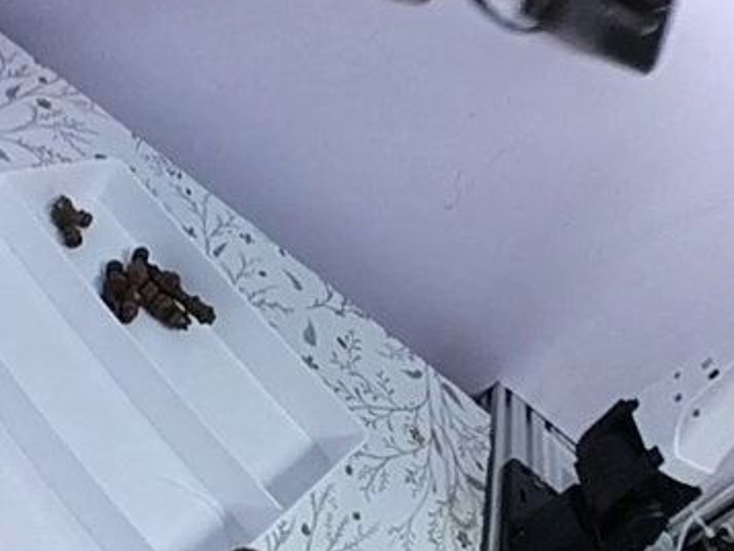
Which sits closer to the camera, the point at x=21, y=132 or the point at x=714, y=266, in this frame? the point at x=21, y=132
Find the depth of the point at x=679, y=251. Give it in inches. 24.3in
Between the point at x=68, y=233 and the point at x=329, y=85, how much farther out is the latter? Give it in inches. 7.0in
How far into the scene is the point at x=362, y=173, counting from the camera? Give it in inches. 24.9in
